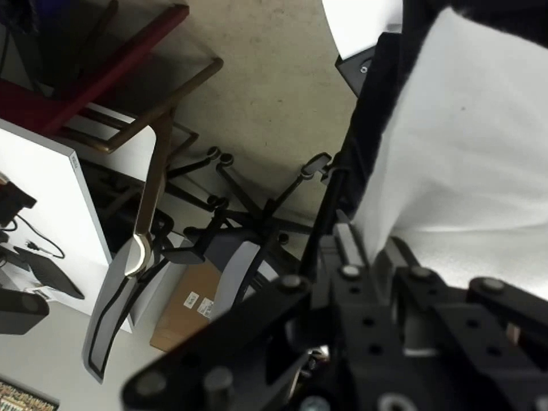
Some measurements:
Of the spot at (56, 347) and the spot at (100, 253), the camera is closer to the spot at (100, 253).
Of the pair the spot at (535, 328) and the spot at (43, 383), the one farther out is the spot at (43, 383).
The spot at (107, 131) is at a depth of 1.35 metres.
